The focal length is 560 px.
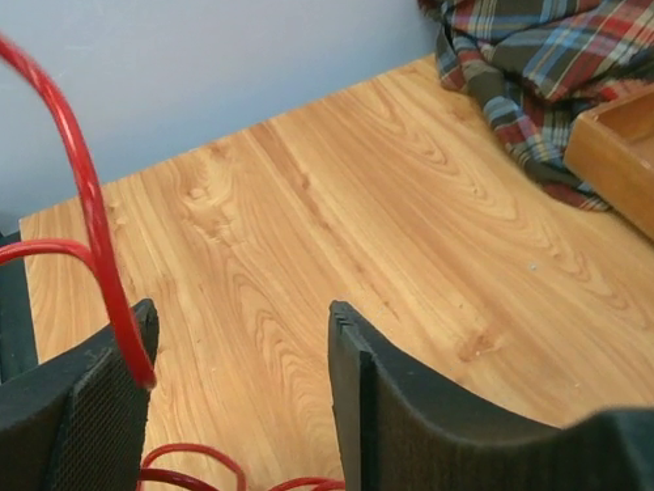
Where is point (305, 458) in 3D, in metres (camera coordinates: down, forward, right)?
(0.129, 0.340, -0.014)

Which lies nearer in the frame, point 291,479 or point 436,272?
point 291,479

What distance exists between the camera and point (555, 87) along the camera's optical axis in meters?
0.488

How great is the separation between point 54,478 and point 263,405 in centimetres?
30.6

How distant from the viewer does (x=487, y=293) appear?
409 millimetres

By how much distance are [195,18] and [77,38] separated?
0.111m

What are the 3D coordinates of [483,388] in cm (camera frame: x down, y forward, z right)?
(8.9, 36.2, 9.6)

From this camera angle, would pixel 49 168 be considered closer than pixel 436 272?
No

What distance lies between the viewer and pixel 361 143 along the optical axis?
0.537 meters

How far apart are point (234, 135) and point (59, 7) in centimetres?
19.7

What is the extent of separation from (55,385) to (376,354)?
0.055 meters

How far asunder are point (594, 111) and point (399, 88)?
8.33 inches

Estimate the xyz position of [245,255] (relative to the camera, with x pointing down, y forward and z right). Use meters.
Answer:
(0.008, 0.455, -0.067)

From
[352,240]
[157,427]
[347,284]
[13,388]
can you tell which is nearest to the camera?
[13,388]

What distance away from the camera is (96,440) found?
8.7cm

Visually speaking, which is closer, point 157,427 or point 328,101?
point 157,427

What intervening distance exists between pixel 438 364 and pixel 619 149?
0.194 meters

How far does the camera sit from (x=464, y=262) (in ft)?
1.412

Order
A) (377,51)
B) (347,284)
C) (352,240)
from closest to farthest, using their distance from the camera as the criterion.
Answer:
(347,284) → (352,240) → (377,51)

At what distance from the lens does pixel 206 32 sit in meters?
0.536

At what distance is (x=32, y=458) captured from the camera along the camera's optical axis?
6.3cm

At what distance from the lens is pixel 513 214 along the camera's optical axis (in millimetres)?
458

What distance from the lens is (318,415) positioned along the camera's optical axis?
14.13 inches
